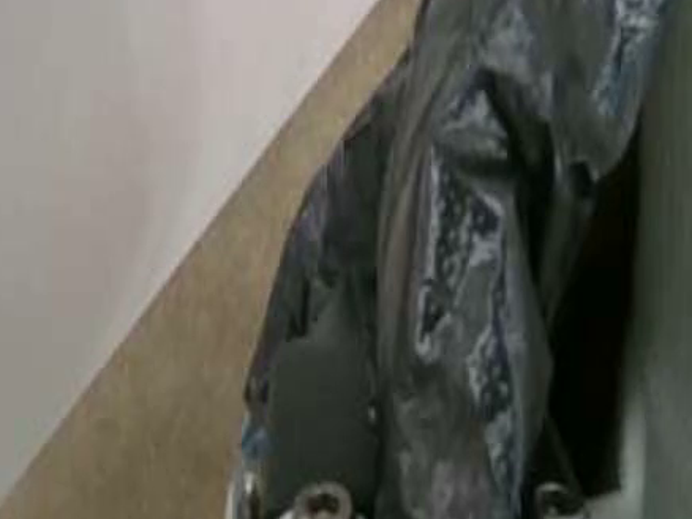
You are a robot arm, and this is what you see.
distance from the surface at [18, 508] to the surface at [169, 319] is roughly 5.7 inches
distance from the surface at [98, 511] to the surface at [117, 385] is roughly 2.7 inches
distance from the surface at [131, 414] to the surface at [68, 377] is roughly 2.2 inches
